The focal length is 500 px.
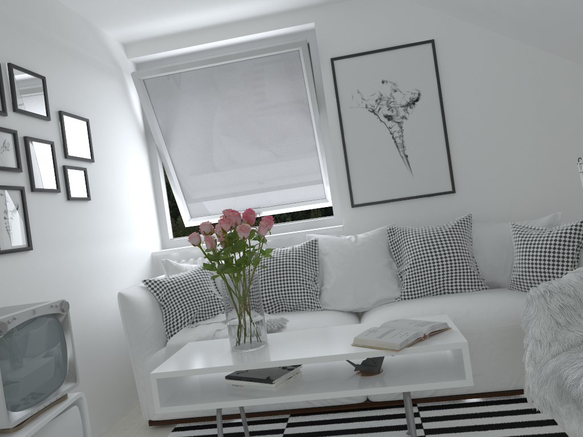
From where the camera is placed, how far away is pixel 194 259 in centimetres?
367

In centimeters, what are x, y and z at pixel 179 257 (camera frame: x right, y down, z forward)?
(-84, 29, 379)

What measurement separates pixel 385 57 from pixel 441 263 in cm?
152

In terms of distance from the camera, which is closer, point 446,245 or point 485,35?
point 446,245

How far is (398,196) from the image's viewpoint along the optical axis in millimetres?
3543

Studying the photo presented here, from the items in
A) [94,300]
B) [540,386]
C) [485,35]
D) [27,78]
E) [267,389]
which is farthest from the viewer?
[485,35]

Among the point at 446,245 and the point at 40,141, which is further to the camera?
the point at 446,245

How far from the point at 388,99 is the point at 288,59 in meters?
0.76

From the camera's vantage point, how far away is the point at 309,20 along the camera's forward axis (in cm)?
361

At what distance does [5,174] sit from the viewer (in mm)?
2317

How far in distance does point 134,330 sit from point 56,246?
0.61 m

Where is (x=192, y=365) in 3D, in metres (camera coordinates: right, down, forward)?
(-0.39, 0.58, 2.01)

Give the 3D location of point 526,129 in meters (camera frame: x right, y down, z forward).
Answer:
(1.59, -0.60, 3.42)

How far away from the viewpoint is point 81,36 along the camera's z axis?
10.4 feet

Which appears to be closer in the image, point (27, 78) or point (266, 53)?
point (27, 78)

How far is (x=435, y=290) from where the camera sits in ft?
9.63

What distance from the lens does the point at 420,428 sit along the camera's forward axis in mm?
2302

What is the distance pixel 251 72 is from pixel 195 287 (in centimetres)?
161

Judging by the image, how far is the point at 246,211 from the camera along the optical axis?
223cm

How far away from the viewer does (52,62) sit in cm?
281

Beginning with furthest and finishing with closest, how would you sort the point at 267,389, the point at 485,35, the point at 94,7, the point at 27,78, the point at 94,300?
1. the point at 485,35
2. the point at 94,7
3. the point at 94,300
4. the point at 27,78
5. the point at 267,389

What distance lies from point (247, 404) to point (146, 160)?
2.46m

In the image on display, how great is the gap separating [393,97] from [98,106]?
1984 mm
